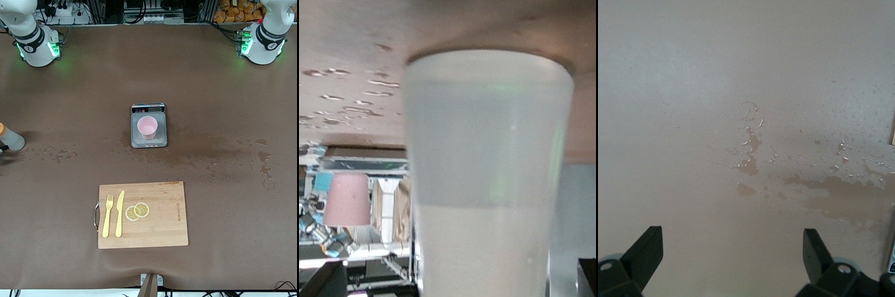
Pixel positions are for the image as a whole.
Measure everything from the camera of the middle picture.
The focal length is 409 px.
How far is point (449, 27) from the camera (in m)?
0.12
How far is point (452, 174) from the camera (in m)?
0.14
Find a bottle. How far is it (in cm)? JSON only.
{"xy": [486, 179], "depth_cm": 13.9}
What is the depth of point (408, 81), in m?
0.15
